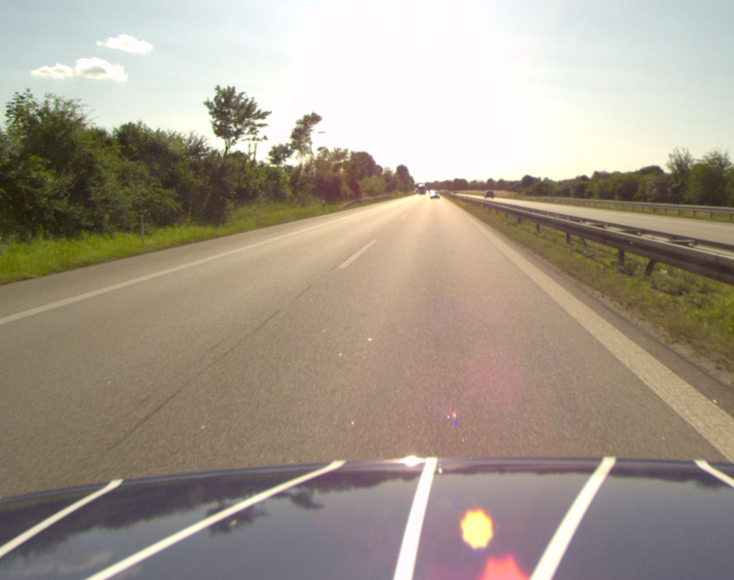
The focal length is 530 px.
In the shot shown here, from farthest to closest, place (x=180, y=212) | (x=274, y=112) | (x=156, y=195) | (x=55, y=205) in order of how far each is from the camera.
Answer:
(x=274, y=112) → (x=180, y=212) → (x=156, y=195) → (x=55, y=205)

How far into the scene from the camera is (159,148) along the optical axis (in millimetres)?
27020

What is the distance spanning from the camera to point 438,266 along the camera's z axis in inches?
446

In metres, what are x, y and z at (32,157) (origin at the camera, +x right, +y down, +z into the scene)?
(-11.51, -4.76, 19.42)

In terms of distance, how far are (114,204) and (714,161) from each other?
4787 cm

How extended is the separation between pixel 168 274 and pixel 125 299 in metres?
2.72

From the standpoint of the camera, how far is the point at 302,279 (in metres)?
10.5

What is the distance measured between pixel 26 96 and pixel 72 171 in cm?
299

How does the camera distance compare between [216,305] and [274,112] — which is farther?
[274,112]

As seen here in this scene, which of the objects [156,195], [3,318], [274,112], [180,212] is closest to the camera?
[3,318]

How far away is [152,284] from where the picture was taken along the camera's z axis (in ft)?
35.8

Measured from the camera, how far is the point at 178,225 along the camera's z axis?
25513mm

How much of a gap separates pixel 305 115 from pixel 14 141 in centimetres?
4920

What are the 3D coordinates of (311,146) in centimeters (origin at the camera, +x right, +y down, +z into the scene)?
(-659, -1766, 6395)

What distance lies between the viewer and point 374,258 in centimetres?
1305

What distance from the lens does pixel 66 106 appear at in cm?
1998

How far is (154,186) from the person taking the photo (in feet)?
80.6

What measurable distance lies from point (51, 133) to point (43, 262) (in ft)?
23.3

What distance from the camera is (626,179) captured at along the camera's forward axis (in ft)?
206

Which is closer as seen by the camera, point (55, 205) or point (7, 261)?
point (7, 261)

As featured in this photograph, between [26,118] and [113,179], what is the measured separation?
3.62 metres

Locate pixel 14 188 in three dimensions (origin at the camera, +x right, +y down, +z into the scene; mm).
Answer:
(-10529, -3227, 17111)

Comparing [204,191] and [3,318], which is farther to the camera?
[204,191]
